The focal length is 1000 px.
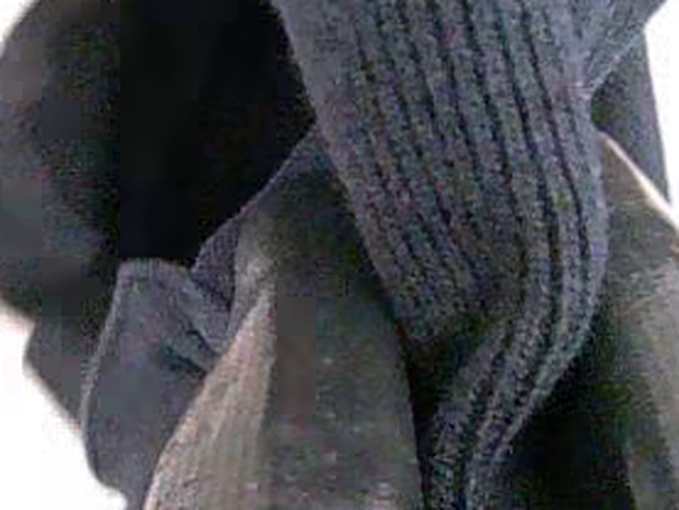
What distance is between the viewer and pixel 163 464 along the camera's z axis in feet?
0.205

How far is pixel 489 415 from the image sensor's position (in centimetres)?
6.2

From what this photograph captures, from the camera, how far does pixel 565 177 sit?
60 millimetres

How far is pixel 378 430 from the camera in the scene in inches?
2.27

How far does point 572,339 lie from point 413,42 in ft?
0.066

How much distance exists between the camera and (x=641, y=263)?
0.064 m

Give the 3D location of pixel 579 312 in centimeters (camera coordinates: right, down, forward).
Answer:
(1.4, 0.3, 6.1)

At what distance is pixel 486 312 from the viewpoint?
0.063m

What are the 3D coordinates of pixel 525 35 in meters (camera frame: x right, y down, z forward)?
(0.011, -0.013, 0.058)

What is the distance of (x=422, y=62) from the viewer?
0.059m

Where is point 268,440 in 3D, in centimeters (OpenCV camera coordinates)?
(-0.4, 1.0, 5.6)

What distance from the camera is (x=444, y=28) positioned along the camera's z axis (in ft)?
0.190

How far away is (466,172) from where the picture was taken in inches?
2.36
